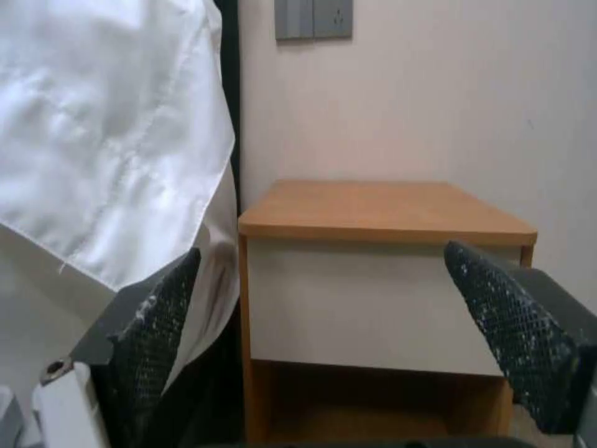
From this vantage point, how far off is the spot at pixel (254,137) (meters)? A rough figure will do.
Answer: 0.73
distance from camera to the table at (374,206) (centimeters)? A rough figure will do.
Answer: 49
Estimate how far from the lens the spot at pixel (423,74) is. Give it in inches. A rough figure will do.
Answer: 26
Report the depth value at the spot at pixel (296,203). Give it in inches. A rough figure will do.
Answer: 20
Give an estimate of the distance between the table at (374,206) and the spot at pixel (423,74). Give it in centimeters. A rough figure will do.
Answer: 33
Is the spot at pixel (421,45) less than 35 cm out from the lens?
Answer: no
